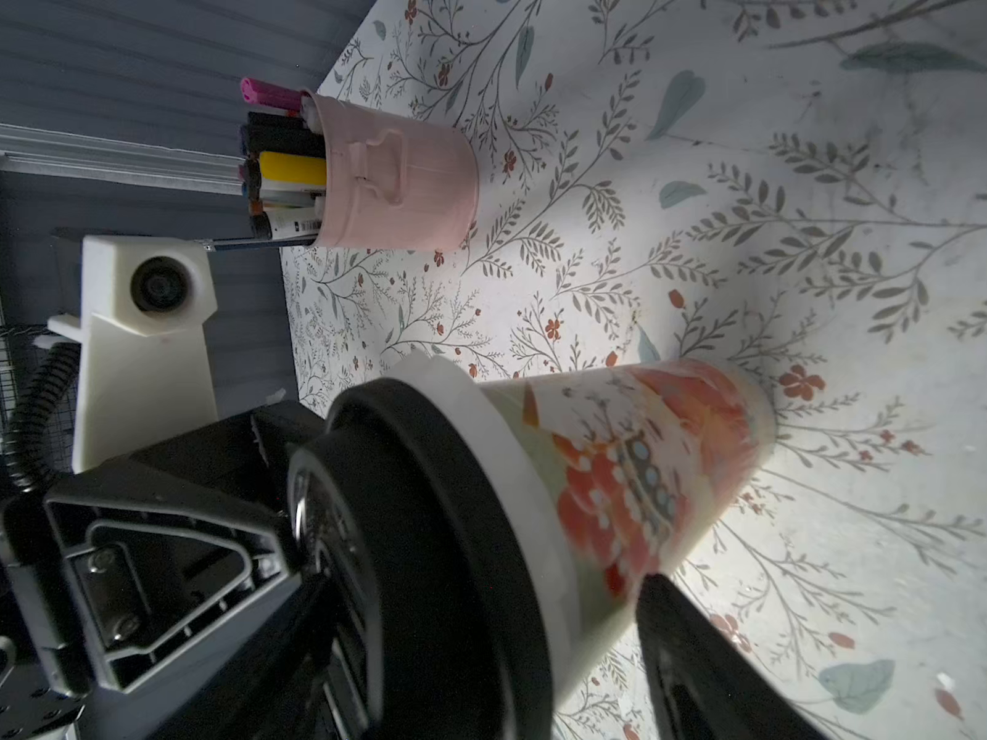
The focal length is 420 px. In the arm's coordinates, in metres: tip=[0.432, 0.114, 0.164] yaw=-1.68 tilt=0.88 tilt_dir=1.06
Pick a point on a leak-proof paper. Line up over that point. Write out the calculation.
Leak-proof paper: at (495, 435)
Going straight down, the gripper lands at: (743, 442)
Offset right in the picture ~ 0.004 m
Offset up in the picture ~ 0.039 m
Picture right, in the arm's axes = (cos(yaw), sin(yaw)) = (cos(-1.68), sin(-1.68)) = (-0.109, -0.994)
Picture up, in the arm's axes = (-sin(yaw), cos(yaw)) = (0.994, -0.109)
Move = offset right * picture right + offset up * picture up = 0.004 * (-0.109, -0.994) + 0.039 * (0.994, -0.109) = (0.038, -0.008) m
New position = tip + move = (0.432, 0.114) + (0.038, -0.008) = (0.470, 0.106) m
Length of the move = sqrt(0.038**2 + (-0.008)**2) = 0.039 m
Lined up already (within 0.02 m)? 0.039 >= 0.02, so no
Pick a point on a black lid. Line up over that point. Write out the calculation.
Black lid: at (433, 546)
Going straight down, the gripper lands at: (743, 442)
Offset right in the picture ~ 0.006 m (measured parallel to the ground, though from here the point appears left of the landing spot)
Offset up in the picture ~ 0.024 m (measured parallel to the ground, though from here the point appears below the landing spot)
Picture right, in the arm's axes = (cos(yaw), sin(yaw)) = (cos(-1.68), sin(-1.68)) = (-0.109, -0.994)
Picture up, in the arm's axes = (-sin(yaw), cos(yaw)) = (0.994, -0.109)
Move = offset right * picture right + offset up * picture up = 0.006 * (-0.109, -0.994) + 0.024 * (0.994, -0.109) = (0.023, -0.009) m
New position = tip + move = (0.432, 0.114) + (0.023, -0.009) = (0.455, 0.105) m
Length of the move = sqrt(0.023**2 + (-0.009)**2) = 0.025 m
Lined up already (within 0.02 m)? 0.025 >= 0.02, so no
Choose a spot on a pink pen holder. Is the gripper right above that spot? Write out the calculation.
Pink pen holder: at (395, 185)
Going straight down, the gripper lands at: (743, 442)
Offset right in the picture ~ -0.197 m
Offset up in the picture ~ 0.131 m
Picture right, in the arm's axes = (cos(yaw), sin(yaw)) = (cos(-1.68), sin(-1.68)) = (-0.109, -0.994)
Picture up, in the arm's axes = (-sin(yaw), cos(yaw)) = (0.994, -0.109)
Move = offset right * picture right + offset up * picture up = -0.197 * (-0.109, -0.994) + 0.131 * (0.994, -0.109) = (0.152, 0.182) m
New position = tip + move = (0.432, 0.114) + (0.152, 0.182) = (0.584, 0.296) m
Length of the move = sqrt(0.152**2 + 0.182**2) = 0.237 m
Lined up (within 0.02 m)? 0.237 >= 0.02, so no
